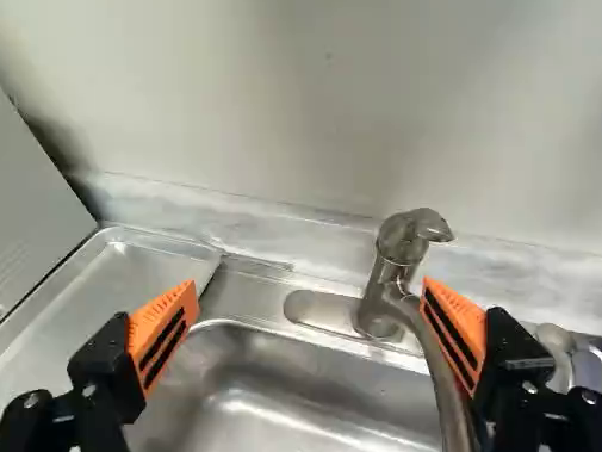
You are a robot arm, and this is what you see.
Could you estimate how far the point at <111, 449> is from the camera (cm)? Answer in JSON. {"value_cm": 8.7}
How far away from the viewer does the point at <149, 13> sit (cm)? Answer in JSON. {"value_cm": 28.4}
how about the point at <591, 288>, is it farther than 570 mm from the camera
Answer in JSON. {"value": false}
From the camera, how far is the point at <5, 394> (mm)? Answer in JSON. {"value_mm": 339}
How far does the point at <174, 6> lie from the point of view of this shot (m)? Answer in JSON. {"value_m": 0.273}
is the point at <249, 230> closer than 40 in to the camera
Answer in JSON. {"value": true}
